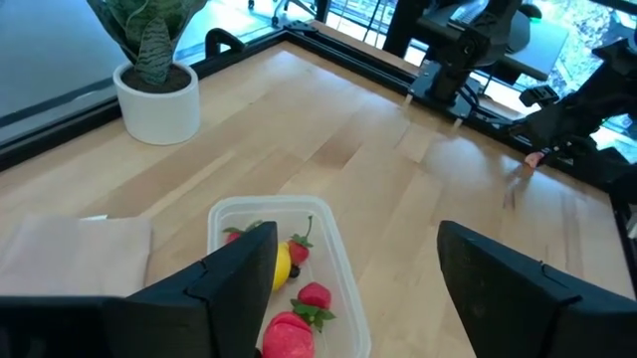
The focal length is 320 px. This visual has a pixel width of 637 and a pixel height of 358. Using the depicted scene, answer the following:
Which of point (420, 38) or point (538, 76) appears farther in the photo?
point (420, 38)

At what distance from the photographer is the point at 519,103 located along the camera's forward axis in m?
0.771

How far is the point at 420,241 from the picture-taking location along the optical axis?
1.365 feet

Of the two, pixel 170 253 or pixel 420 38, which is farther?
pixel 420 38

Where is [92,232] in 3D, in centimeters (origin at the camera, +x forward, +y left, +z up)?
(30.7, 22.0, -4.8)

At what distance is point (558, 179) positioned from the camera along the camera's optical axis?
1.968 ft

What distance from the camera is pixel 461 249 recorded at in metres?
0.089

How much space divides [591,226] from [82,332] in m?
0.678

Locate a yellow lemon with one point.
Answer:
(282,268)

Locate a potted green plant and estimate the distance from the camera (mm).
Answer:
[154, 89], 394 mm

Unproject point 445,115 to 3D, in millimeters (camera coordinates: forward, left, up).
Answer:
(654, -253, 136)

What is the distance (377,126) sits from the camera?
585mm

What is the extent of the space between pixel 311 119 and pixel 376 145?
12.0cm

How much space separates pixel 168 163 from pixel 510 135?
0.602 meters

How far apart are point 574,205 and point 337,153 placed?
1.390ft

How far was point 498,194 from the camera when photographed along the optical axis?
0.523m

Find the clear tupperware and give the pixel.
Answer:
(338, 248)

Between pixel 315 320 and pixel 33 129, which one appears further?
pixel 33 129

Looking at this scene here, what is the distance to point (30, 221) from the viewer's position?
0.956ft

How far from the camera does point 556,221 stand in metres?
0.508
